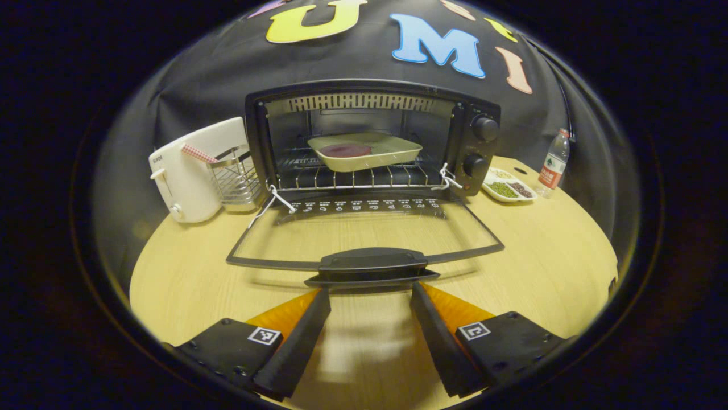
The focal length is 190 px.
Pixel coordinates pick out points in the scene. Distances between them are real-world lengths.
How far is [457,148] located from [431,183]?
0.075 m

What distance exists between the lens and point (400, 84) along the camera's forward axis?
16.2cm

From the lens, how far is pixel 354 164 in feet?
0.786

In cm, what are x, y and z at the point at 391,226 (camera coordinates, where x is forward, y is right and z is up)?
(24.4, 3.6, -2.8)

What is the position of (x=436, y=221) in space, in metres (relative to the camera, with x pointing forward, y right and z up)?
(0.249, 0.104, -0.022)

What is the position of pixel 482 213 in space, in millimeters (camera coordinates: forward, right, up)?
(268, 202, -11)

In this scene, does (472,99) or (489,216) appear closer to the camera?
(472,99)

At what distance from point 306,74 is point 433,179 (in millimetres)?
464

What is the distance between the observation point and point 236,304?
136 millimetres

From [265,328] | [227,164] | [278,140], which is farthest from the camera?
[278,140]

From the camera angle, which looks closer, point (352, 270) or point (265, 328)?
point (265, 328)

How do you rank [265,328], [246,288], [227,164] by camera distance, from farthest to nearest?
[227,164], [246,288], [265,328]

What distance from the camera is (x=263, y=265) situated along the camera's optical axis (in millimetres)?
143

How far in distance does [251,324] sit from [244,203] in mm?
262

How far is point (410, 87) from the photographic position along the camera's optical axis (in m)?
0.162

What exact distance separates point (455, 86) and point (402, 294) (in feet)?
2.099

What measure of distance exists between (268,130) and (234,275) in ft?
0.719

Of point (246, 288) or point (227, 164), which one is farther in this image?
point (227, 164)

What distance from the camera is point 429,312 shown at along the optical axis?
93 mm

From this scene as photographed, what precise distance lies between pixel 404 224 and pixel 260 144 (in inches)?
9.37

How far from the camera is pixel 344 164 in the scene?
23.7 cm

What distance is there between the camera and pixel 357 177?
0.900 feet

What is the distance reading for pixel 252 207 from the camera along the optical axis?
28.1cm
